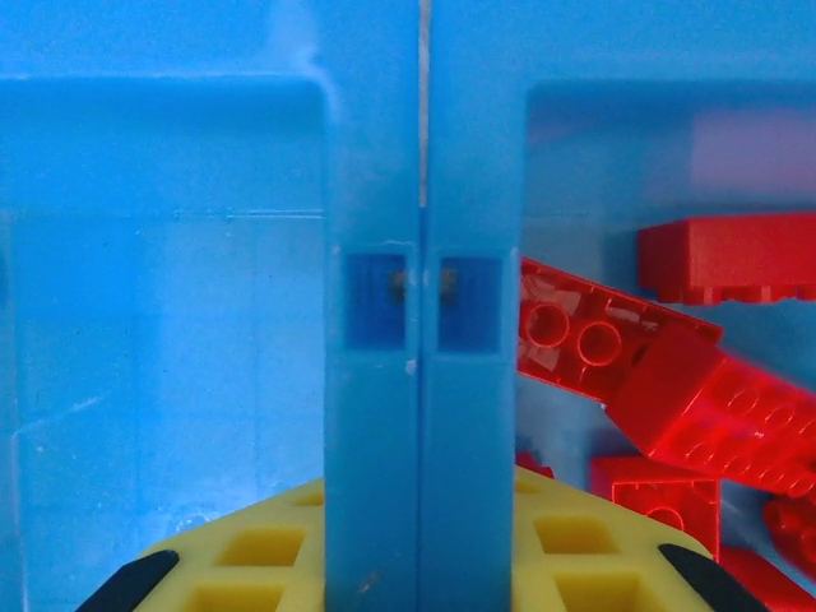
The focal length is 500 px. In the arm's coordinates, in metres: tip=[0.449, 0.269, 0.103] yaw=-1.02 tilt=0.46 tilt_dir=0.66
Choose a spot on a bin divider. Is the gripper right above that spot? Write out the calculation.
Bin divider: pixel (421, 320)
Spot straight below the gripper: (415, 494)
Offset right in the picture: about 0.004 m
Offset up in the picture: about 0.034 m
Picture right, in the arm's axes = (cos(yaw), sin(yaw)) = (cos(-1.02), sin(-1.02)) = (0.523, -0.852)
Picture up, in the arm's axes = (-sin(yaw), cos(yaw)) = (0.852, 0.523)
Move = offset right * picture right + offset up * picture up = 0.004 * (0.523, -0.852) + 0.034 * (0.852, 0.523) = (0.031, 0.014) m
Goal = tip + move = (0.449, 0.269) + (0.031, 0.014) = (0.480, 0.283) m
Length of the move = sqrt(0.031^2 + 0.014^2) = 0.034 m
Lined up (within 0.02 m)? 0.034 >= 0.02, so no
